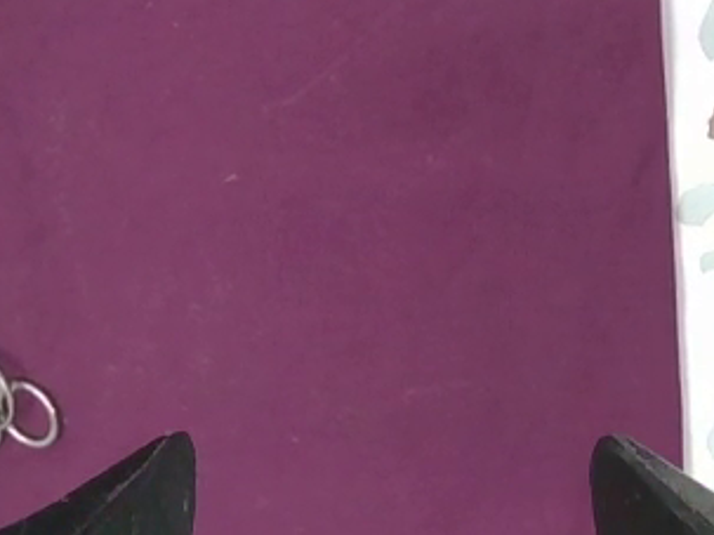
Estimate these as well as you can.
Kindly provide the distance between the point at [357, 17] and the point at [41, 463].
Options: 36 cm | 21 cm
21 cm
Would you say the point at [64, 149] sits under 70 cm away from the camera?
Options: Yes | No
Yes
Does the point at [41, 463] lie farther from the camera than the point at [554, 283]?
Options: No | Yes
Yes
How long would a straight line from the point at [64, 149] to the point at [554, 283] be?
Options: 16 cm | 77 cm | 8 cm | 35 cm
16 cm
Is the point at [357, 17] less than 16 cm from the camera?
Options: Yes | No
No
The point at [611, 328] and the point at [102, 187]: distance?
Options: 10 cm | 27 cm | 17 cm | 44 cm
17 cm
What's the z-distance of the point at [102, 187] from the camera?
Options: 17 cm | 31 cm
31 cm
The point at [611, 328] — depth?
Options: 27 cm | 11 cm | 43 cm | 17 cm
27 cm
